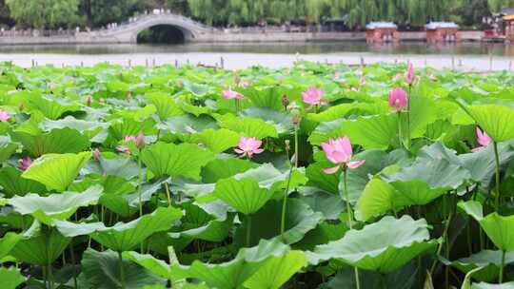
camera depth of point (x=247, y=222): 5.02 meters.
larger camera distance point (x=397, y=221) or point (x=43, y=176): Point (x=43, y=176).
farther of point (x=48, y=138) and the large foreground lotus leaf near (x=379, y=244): Point (x=48, y=138).
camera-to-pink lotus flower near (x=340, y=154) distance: 4.82 meters.
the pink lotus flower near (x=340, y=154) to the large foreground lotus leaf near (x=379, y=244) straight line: 0.48 meters.
